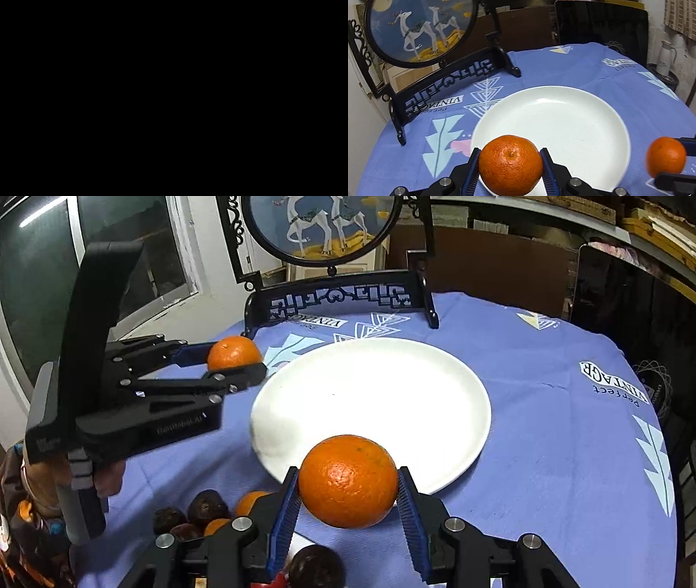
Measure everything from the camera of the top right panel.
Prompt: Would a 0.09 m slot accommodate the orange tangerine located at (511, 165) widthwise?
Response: yes

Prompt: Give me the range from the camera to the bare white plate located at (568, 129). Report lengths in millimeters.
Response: 267 mm

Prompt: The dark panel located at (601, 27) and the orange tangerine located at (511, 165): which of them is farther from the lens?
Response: the dark panel

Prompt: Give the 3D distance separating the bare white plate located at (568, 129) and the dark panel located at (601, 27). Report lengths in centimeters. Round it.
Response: 111 cm

